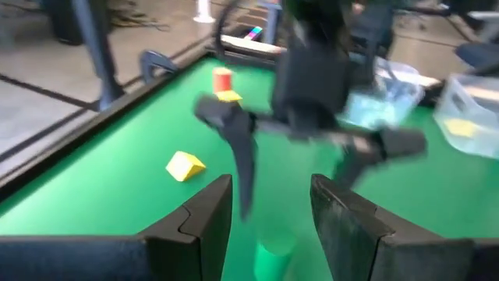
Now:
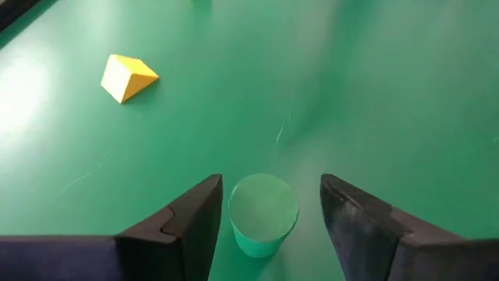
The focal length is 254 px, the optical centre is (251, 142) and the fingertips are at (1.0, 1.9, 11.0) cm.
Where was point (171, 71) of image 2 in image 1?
[215, 165]
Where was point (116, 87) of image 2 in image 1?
[178, 171]
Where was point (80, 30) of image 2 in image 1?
[156, 134]
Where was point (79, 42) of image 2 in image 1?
[155, 141]
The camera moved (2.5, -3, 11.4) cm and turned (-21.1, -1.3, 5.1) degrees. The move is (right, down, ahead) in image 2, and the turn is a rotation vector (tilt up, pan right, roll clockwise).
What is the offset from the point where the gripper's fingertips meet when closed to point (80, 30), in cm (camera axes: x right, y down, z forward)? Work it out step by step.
Match in image 1: (156, 134)
Lens distortion: small
With the camera's turn undone = (156, 134) rotated by (21.1, 1.3, -5.1) degrees = (151, 45)
Parallax in x = 151 − 80 = 71 px
Pixels from centre = 151 − 251 = -100 px
Depth = (focal length × move right − pixels from centre × move ahead) ÷ parallax = (254 × 2.5 − (-100) × 11.4) ÷ 71 = (635 − (-1140)) ÷ 71 = 1775 ÷ 71 = 25.0 cm
Right of the camera ≈ -17.0 cm
Down from the camera ≈ -11.2 cm
Offset = (right, down, depth) − fingertips = (-17.0, -11.2, 25.0) − (1.0, 1.9, 11.0) = (-18.0, -13.1, 14.0) cm
If I closed now, would that point be between the fingertips? no
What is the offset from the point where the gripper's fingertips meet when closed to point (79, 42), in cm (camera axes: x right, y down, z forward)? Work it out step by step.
Match in image 1: (155, 141)
Lens distortion: small
With the camera's turn undone = (155, 141) rotated by (21.1, 1.3, -5.1) degrees = (151, 53)
Parallax in x = 151 − 79 = 72 px
Pixels from centre = 151 − 251 = -100 px
Depth = (focal length × move right − pixels from centre × move ahead) ÷ parallax = (254 × 2.5 − (-100) × 11.4) ÷ 72 = (635 − (-1140)) ÷ 72 = 1775 ÷ 72 = 24.7 cm
Right of the camera ≈ -16.9 cm
Down from the camera ≈ -9.9 cm
Offset = (right, down, depth) − fingertips = (-16.9, -9.9, 24.7) − (1.0, 1.9, 11.0) = (-17.9, -11.8, 13.7) cm
If I closed now, would that point be between the fingertips? no
